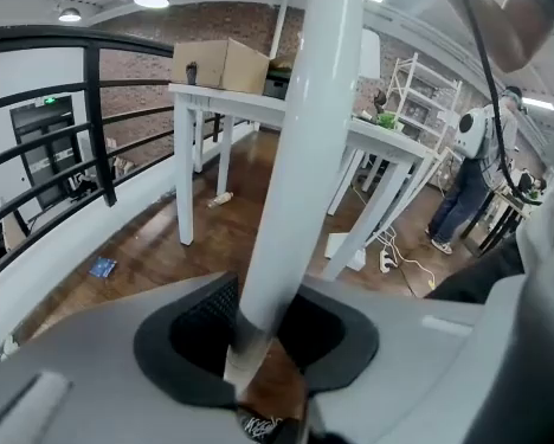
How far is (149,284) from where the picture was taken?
2.149 feet

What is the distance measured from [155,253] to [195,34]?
382.0 centimetres

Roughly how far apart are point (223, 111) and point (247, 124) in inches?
108.11

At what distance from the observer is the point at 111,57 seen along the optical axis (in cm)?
190.3

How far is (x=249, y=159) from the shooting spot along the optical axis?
1883 millimetres

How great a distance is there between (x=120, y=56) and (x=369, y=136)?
17.190 ft

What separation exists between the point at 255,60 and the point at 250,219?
0.909 meters

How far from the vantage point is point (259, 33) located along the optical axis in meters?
1.987

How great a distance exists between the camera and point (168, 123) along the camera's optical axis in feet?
10.011

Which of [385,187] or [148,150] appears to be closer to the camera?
[385,187]

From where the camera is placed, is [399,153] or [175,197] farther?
[175,197]

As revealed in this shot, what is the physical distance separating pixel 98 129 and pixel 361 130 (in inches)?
40.08

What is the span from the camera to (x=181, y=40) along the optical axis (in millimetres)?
1967

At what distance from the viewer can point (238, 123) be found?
2.671 meters

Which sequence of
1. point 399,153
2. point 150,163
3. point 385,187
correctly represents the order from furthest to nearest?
point 150,163
point 385,187
point 399,153

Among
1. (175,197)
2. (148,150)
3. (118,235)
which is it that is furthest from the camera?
(148,150)

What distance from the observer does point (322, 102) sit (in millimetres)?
58

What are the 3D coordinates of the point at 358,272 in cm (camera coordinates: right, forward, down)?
(50.1, 109.2, 32.1)

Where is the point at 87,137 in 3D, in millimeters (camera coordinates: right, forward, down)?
(-5397, 2965, -2217)

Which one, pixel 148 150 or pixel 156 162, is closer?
pixel 156 162

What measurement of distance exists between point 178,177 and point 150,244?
1.435ft

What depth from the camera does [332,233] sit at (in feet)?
4.313

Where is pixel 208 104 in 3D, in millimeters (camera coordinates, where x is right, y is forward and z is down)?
(-197, 432, -350)
